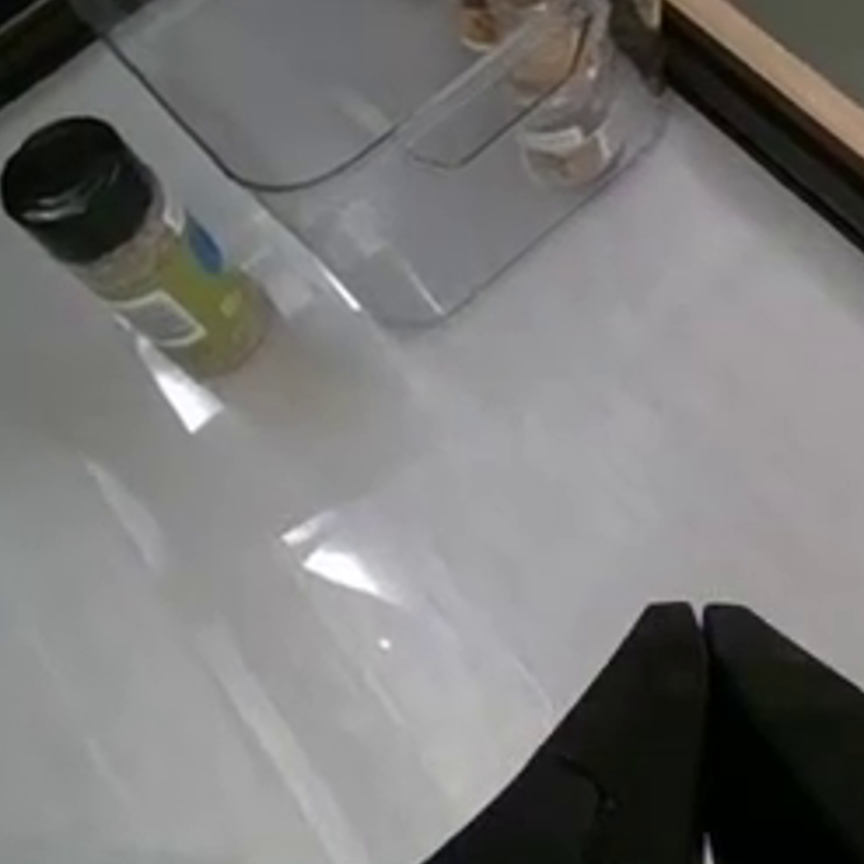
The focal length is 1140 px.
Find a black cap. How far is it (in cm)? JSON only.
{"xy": [71, 180], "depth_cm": 36.0}
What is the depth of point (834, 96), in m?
0.437
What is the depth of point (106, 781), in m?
0.395
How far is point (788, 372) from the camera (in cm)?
40.3
